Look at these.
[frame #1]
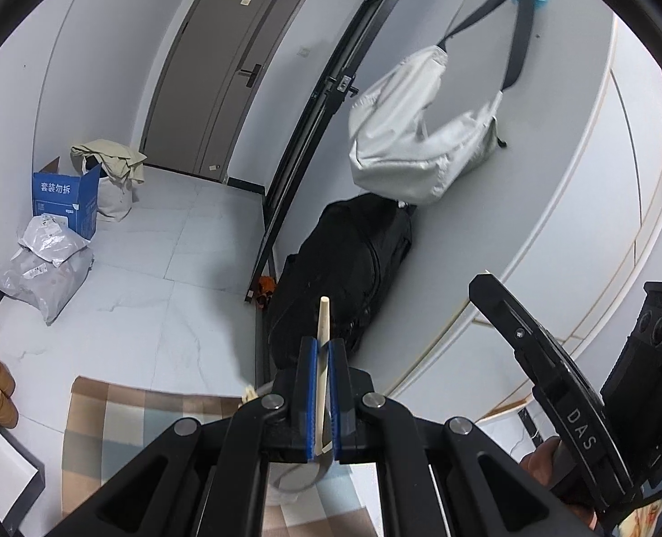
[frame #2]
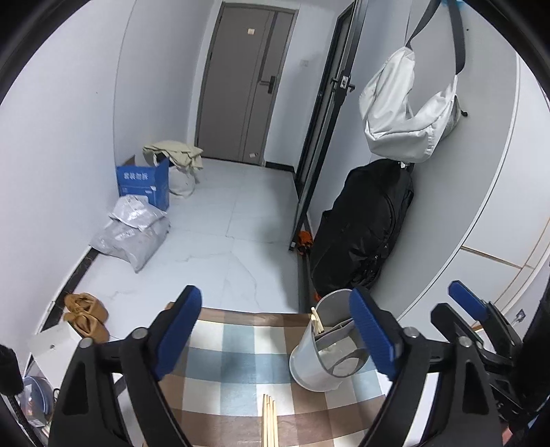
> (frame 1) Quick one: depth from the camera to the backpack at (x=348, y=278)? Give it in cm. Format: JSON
{"answer_cm": 50.8}
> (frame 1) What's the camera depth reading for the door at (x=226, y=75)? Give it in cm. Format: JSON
{"answer_cm": 174.5}
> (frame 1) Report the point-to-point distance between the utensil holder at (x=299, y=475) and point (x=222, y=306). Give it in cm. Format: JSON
{"answer_cm": 98.9}
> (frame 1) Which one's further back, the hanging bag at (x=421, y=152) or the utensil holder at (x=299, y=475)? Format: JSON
{"answer": "hanging bag"}
